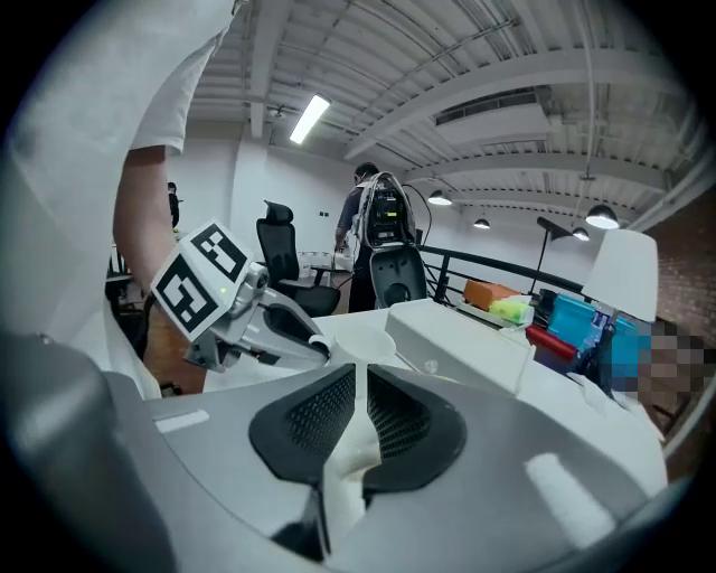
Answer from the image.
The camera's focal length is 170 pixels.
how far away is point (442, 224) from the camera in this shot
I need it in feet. 16.3 ft
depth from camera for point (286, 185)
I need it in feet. 9.9 ft
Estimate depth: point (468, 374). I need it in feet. 0.6 ft
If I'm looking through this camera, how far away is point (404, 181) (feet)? 13.8 ft
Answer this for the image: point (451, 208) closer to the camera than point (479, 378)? no
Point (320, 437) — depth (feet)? 0.2 ft
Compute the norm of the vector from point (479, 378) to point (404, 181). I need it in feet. 16.8 ft
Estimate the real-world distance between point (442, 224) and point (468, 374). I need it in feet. 18.9 ft
